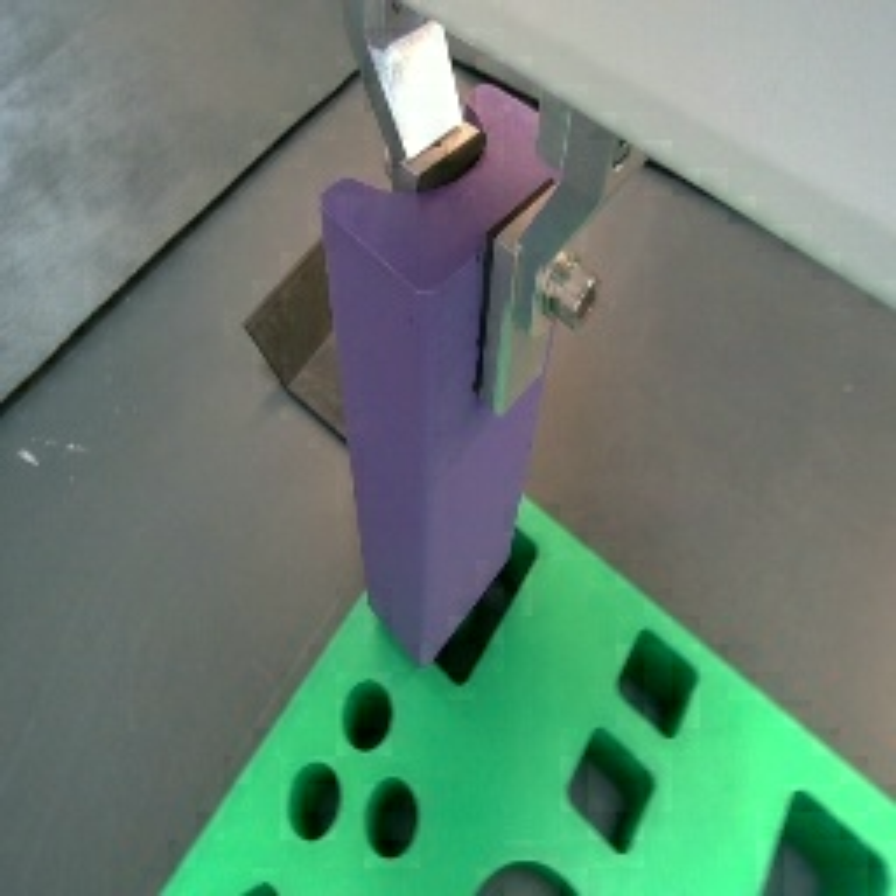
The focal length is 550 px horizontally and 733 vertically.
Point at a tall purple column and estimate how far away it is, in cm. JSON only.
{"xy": [439, 477], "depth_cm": 15.8}
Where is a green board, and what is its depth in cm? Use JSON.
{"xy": [397, 792], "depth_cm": 23.4}
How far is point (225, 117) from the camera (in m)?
0.45
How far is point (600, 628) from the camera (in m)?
0.24
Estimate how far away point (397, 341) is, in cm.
12.9
